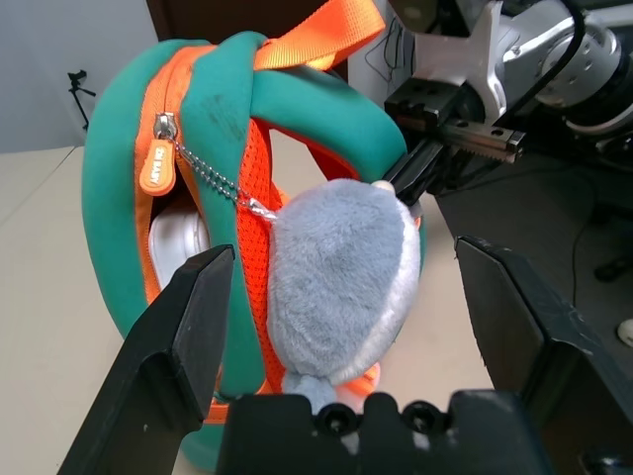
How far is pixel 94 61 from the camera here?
6.769 ft

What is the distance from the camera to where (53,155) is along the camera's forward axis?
67.7 cm

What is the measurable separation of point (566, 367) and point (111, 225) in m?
0.18

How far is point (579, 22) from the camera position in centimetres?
25.0

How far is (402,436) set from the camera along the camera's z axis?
0.204ft

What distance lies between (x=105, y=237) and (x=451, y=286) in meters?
0.31

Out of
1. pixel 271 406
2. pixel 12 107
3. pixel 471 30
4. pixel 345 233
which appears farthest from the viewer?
pixel 12 107

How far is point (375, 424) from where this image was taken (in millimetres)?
65

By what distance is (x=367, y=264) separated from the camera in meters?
0.15

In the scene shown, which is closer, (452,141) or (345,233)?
(345,233)

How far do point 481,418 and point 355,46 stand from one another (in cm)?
17.8

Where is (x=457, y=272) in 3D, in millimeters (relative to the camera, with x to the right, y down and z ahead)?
(142, 34, 401)

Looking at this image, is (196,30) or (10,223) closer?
(10,223)

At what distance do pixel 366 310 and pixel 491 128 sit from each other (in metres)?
0.15

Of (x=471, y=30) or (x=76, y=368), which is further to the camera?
(x=76, y=368)

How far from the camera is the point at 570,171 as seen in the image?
2.11m

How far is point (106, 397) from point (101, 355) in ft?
1.04

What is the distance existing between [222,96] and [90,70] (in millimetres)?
2418

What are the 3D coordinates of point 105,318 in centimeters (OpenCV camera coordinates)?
(-20.5, 7.5, 36.9)

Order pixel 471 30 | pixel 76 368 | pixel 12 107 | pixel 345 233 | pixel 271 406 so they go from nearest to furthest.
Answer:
pixel 271 406 < pixel 345 233 < pixel 471 30 < pixel 76 368 < pixel 12 107

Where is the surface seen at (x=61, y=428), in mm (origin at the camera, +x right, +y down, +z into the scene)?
(-191, 140, 284)

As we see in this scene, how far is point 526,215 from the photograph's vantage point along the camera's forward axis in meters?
1.82

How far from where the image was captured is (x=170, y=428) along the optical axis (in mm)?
82
